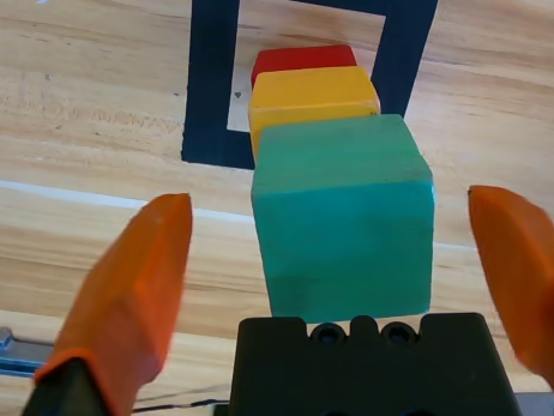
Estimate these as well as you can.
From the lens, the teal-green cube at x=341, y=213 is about 10.8 cm away.
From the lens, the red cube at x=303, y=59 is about 18.6 cm away.
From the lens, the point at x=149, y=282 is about 10.1 cm away.
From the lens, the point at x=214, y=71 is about 21.1 cm away.
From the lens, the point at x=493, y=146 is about 22.3 cm away.
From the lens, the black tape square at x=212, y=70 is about 21.1 cm away.
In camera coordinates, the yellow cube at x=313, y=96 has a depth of 14.2 cm.
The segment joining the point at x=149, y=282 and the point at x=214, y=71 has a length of 13.4 cm.
